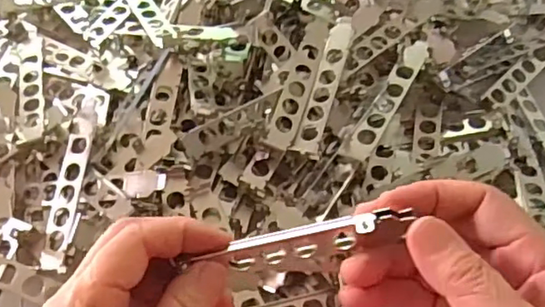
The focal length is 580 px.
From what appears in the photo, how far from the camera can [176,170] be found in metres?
0.39

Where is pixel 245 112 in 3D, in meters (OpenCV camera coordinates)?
(-0.020, -0.029, 0.411)

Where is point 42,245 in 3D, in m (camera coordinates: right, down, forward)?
(-0.150, 0.060, 0.368)

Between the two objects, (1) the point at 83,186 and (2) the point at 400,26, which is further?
(2) the point at 400,26

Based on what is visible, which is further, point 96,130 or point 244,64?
point 244,64

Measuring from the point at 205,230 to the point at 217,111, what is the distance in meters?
0.14

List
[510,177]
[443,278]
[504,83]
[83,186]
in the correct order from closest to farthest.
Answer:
[443,278] < [83,186] < [510,177] < [504,83]

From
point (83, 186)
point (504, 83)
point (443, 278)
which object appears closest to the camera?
point (443, 278)

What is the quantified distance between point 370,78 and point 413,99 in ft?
0.12

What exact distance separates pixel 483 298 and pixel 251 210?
0.605ft

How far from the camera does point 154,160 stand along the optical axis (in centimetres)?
38.3

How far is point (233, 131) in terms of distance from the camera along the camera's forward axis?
1.329 feet

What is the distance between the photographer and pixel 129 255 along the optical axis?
256mm

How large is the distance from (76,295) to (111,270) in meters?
0.02

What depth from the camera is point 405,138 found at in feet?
1.42

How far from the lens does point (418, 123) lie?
43.5 centimetres

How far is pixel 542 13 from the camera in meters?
0.51

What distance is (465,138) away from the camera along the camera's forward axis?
42.8cm

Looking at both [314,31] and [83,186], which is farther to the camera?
[314,31]

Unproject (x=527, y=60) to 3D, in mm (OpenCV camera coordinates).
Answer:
(205, -75, 480)

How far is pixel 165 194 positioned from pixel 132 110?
0.221ft

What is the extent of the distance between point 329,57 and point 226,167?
111mm

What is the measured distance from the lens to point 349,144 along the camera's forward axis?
1.308ft
